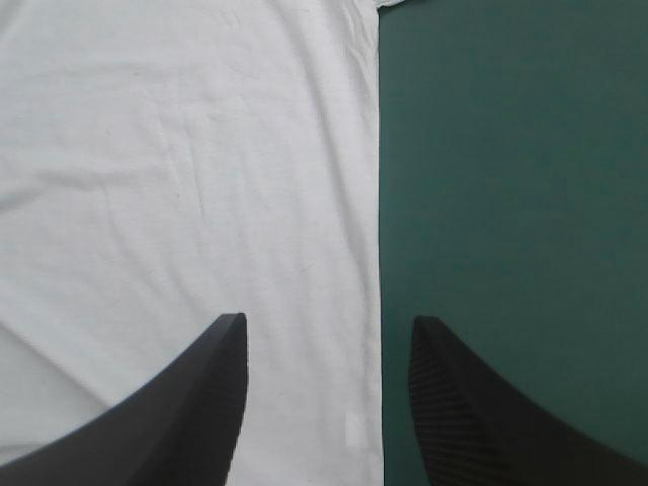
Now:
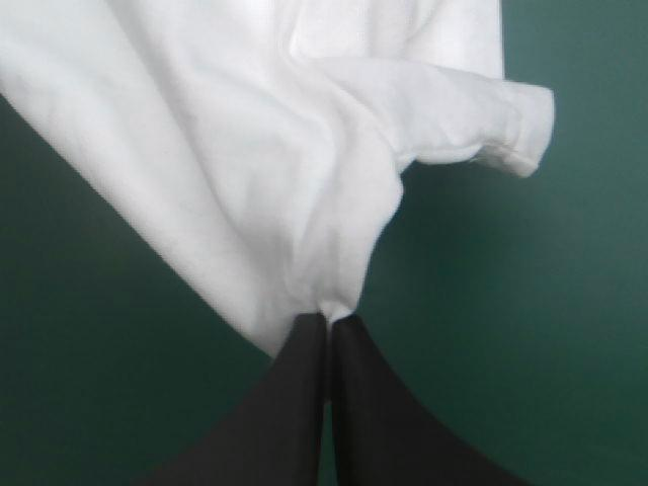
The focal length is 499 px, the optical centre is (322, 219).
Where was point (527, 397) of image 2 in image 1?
[414, 235]
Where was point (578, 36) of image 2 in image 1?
[414, 55]
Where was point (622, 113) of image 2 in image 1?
[438, 86]
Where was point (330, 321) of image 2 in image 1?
on the gripper
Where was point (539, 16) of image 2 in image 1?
[395, 47]
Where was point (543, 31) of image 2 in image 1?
[398, 53]
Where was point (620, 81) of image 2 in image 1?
[435, 72]
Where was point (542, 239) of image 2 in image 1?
[411, 147]
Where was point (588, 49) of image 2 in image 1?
[419, 59]
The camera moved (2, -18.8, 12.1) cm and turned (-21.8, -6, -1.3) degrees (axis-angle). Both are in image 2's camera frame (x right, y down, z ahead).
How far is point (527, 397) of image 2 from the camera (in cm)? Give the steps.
Match in image 1: (414, 235)
Lens distortion: small
Without the rotation = (414, 235) rotated by (21.8, 6, 1.3) degrees = (480, 38)
Disparity in y = 38 − 397 = -359 px
Pixels from centre = 38 − 219 = -181 px
Depth = (focal length × move down − pixels from centre × move ahead) / disparity = (499 × (-18.8) − (-181) × 12.1) / (-359) = (-9381.2 − (-2190.1)) / (-359) = -7191.1 / (-359) = 20.0 cm
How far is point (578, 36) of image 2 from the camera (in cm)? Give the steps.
Match in image 1: (414, 55)
Lens distortion: small
Without the rotation = (414, 55) rotated by (21.8, 6, 1.3) degrees = (507, -206)
Disparity in y = -206 − 36 = -242 px
Pixels from centre = -206 − 219 = -425 px
Depth = (focal length × move down − pixels from centre × move ahead) / disparity = (499 × (-18.8) − (-425) × 12.1) / (-242) = (-9381.2 − (-5142.5)) / (-242) = -4238.7 / (-242) = 17.5 cm
